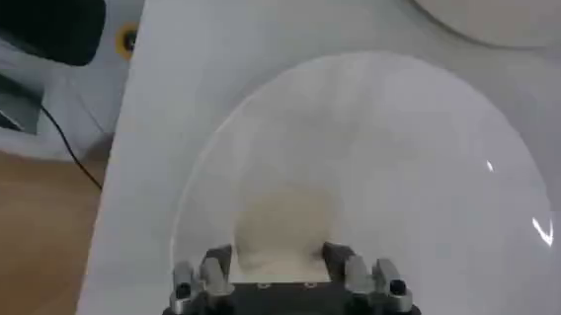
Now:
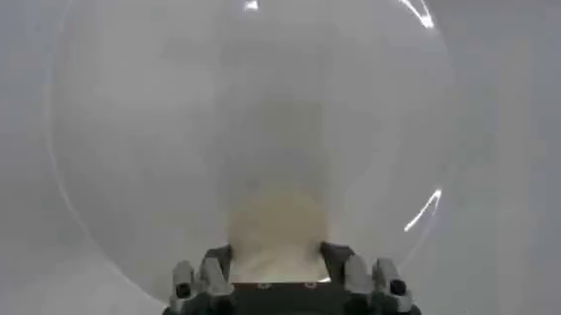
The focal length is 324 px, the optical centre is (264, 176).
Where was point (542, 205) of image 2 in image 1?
out of view
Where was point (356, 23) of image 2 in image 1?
[466, 176]
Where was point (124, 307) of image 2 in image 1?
out of view
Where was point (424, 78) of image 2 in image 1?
[525, 242]
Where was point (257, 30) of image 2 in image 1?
[372, 167]
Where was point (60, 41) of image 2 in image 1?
[204, 156]
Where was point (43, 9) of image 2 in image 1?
[192, 117]
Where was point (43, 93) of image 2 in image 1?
[171, 190]
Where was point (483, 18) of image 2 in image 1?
out of view
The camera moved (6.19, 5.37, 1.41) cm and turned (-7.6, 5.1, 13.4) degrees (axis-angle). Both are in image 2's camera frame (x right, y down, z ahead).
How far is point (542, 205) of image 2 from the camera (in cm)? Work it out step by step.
Same point in image 1: out of view, so can't triangulate
Depth by eye ≈ 32.9 cm
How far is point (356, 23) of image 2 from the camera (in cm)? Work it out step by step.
Same point in image 1: (466, 176)
Lens distortion: small
Without the rotation = (466, 176) rotated by (7.6, -5.1, -13.4) degrees = (421, 92)
Shift in y = 92 − 23 = 69 px
Pixels from centre = 92 − 176 = -84 px
Depth = (focal length × move down − pixels from centre × move ahead) / shift = (324 × 5.37 − (-84) × 1.41) / 69 = (1739.88 − (-118.44)) / 69 = 1858.32 / 69 = 26.9 cm
